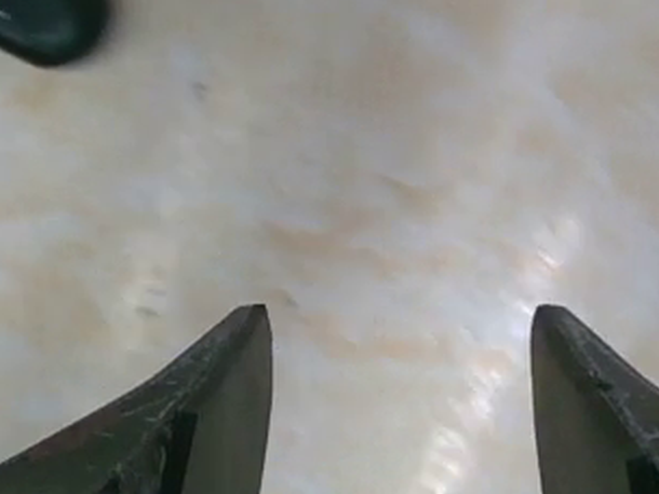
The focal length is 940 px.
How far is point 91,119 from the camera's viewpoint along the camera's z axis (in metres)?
0.34

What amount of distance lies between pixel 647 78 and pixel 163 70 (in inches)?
6.81

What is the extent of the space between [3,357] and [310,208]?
127 millimetres

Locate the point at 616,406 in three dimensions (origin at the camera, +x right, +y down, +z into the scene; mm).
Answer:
(31, 17, 97)

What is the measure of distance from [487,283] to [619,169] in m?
0.06

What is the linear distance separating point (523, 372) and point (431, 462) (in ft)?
0.16

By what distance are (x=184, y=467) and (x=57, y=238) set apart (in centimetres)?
27.6

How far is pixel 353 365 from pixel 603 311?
9.4 cm

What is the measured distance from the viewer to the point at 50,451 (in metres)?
0.09

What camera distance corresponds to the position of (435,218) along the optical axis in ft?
1.10

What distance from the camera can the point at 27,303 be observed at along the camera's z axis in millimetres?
357

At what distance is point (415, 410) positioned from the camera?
348 mm

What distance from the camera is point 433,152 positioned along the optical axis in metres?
0.33

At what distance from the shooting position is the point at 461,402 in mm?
346

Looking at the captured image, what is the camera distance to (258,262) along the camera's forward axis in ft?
1.14

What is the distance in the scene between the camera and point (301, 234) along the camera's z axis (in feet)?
1.12

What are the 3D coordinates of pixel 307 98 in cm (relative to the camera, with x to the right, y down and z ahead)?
(-0.7, -5.4, 33.5)

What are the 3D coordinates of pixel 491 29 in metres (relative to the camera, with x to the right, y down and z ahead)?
(0.058, -0.078, 0.324)
